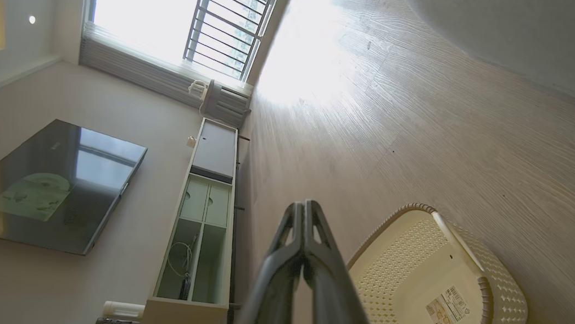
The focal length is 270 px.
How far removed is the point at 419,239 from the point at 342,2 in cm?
145.0

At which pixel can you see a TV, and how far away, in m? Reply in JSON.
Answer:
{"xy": [44, 187], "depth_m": 1.744}

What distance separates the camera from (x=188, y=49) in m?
3.478

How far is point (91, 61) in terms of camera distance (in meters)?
3.309

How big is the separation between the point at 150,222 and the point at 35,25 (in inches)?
106.91

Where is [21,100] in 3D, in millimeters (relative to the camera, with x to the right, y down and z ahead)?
(-2375, -544, 2448)

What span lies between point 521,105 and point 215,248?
66.76 inches

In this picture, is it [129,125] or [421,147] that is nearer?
[421,147]

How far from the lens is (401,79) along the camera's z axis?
2.676 feet

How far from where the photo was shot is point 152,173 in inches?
92.18

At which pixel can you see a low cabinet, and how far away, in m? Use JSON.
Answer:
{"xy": [197, 231], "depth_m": 1.694}

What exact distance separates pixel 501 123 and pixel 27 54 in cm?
411.0

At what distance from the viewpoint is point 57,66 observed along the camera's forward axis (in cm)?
312.8

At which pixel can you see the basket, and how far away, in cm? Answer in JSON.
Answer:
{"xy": [439, 292], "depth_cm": 49.7}

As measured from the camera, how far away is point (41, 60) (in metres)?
3.071

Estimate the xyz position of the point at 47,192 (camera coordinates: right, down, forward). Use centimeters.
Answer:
(-150.0, 19.3, 172.7)

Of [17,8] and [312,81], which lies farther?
[17,8]

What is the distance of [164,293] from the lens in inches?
57.71

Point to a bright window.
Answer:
(186, 17)

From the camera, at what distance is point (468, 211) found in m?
0.506

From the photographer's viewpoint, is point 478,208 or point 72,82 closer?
point 478,208
